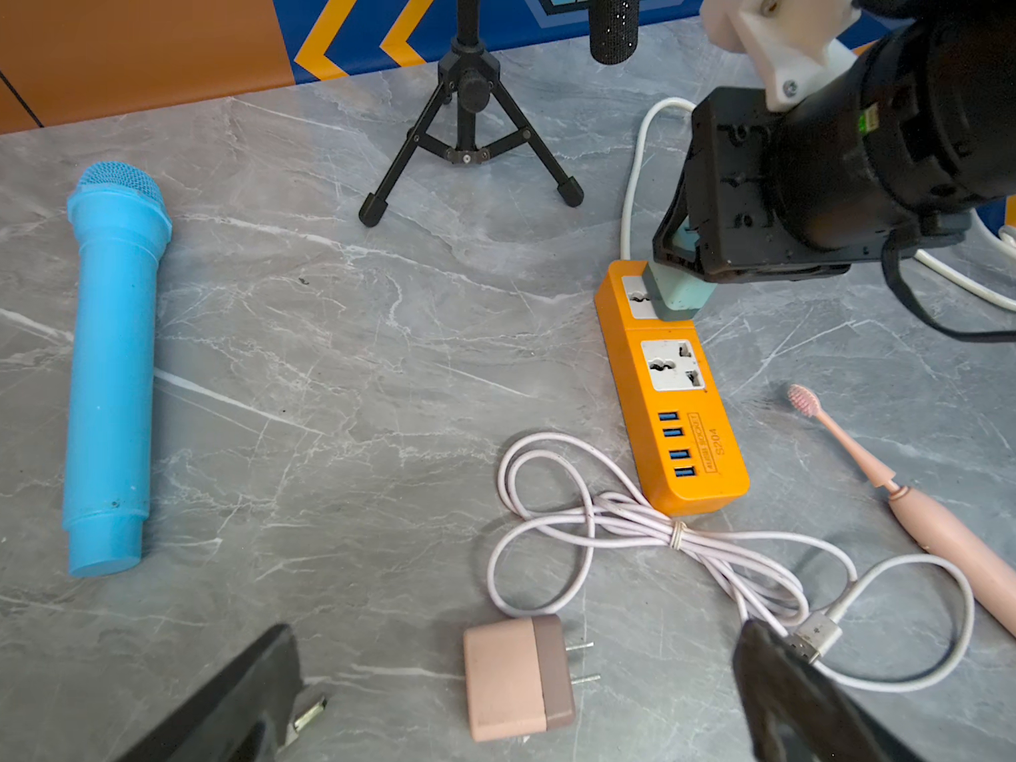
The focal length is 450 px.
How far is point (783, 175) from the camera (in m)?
0.17
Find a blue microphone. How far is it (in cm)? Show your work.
Position in the image: (118, 218)
Opposite edges: (114, 572), (120, 162)
Apparent size = sqrt((120 - 114)^2 + (572 - 162)^2) = 410 px
True size ≈ 22.9 cm
Depth = focal length * true size / apparent size = 450 * 22.9 / 410 = 25.1 cm
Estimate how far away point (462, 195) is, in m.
0.36
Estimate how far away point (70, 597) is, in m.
0.21
